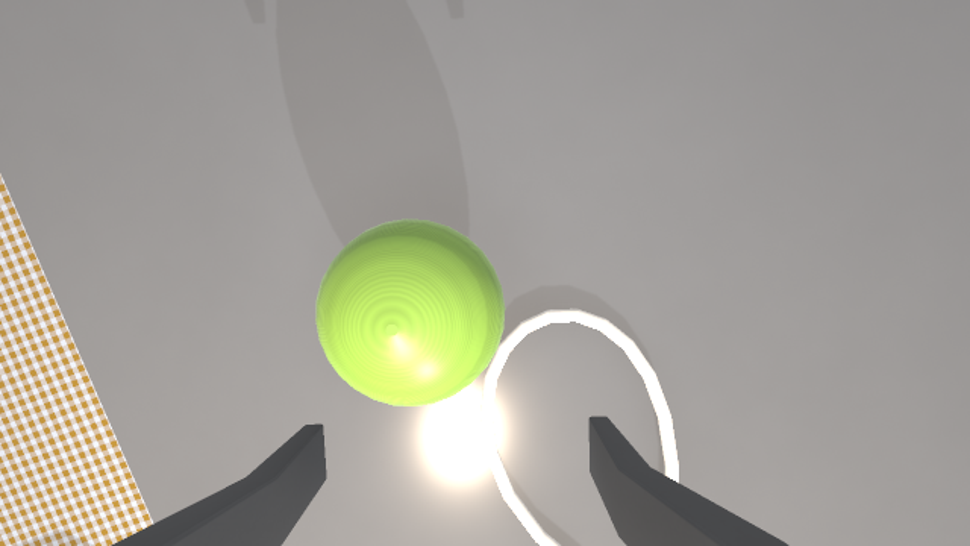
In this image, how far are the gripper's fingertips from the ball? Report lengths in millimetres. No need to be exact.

40

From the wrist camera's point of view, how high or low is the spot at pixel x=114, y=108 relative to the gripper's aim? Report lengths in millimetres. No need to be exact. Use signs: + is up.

+115

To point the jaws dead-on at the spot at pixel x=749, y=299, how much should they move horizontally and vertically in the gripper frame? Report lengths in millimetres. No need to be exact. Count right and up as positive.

+126, +31

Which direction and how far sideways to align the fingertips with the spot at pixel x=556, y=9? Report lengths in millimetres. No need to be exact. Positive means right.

+38

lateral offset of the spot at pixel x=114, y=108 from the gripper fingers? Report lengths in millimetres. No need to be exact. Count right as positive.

-156

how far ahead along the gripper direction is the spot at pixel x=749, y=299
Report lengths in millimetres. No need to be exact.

72

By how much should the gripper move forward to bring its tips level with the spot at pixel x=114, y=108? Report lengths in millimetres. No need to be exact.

74

